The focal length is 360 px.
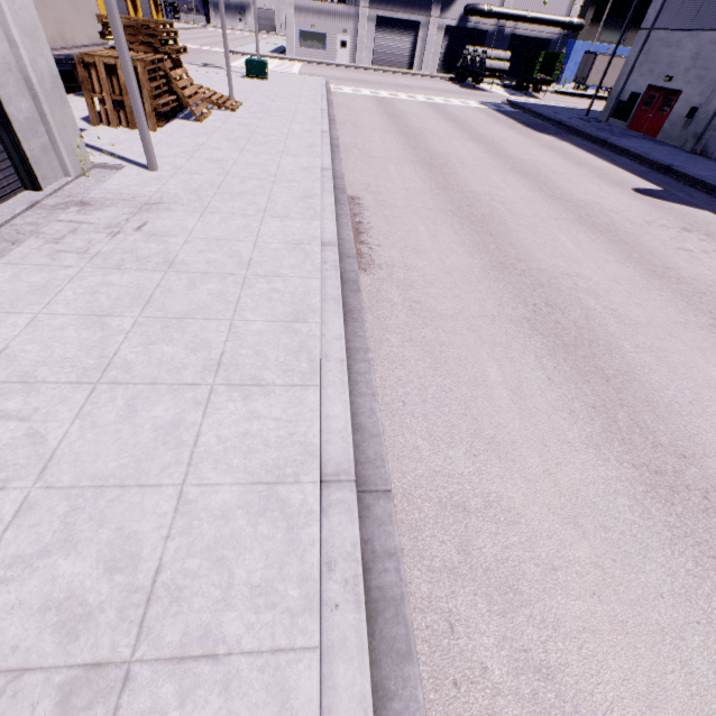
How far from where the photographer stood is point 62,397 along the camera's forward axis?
3848mm

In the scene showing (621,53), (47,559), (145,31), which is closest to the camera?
(47,559)

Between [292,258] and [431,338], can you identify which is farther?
[292,258]

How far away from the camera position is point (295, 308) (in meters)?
5.46

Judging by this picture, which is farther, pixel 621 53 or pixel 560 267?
pixel 621 53

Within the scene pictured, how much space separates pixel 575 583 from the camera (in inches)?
128

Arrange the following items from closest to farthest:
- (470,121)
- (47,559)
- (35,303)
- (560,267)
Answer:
(47,559) < (35,303) < (560,267) < (470,121)

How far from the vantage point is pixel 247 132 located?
13123 mm

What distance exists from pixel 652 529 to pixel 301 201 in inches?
341

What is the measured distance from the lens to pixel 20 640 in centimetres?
240

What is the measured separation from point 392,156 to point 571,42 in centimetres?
6041

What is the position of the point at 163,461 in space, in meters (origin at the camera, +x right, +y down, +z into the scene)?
(-1.86, 0.99, 3.42)

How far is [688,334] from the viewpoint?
6.47 meters

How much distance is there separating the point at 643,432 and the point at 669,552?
5.24ft

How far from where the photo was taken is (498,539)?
11.4 feet

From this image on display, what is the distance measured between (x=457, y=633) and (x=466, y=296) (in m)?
5.22

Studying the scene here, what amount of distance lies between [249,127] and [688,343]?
49.7 ft

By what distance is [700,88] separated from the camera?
1942 centimetres

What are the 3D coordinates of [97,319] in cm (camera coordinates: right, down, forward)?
(-351, -52, 483)

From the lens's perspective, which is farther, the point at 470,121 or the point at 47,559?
the point at 470,121

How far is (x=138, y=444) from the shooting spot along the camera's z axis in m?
3.53

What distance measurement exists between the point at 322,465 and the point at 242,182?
27.6 feet

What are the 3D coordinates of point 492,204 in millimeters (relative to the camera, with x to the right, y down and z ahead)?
(3996, -4567, 10703)
